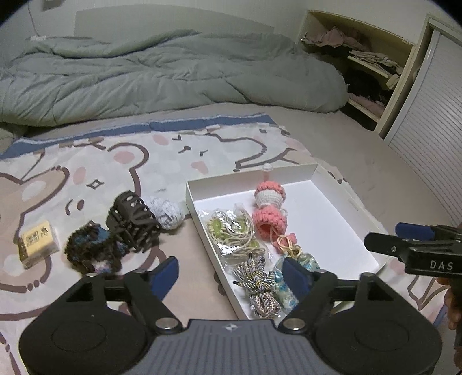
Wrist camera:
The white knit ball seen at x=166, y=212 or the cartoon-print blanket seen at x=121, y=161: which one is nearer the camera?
The white knit ball is the nearer one.
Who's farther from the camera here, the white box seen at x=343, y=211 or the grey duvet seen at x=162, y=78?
That's the grey duvet.
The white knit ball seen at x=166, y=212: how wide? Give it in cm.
Approximately 3.6 cm.
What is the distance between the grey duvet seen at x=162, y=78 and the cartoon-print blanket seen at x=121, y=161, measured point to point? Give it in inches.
Close to 15.6 in.
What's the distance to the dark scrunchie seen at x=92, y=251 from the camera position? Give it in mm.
The camera is 223 mm from the dark scrunchie seen at x=92, y=251.
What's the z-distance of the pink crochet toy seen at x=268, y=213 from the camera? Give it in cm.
About 32.2 cm.
